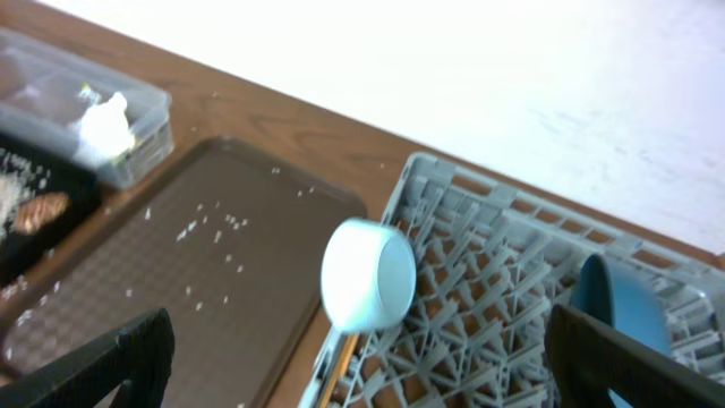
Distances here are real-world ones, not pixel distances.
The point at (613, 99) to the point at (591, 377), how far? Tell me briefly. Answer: They're about 24.1 in apart.
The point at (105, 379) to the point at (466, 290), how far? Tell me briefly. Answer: They're about 19.4 in apart.
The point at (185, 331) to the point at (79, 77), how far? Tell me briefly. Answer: They're about 17.4 in apart.
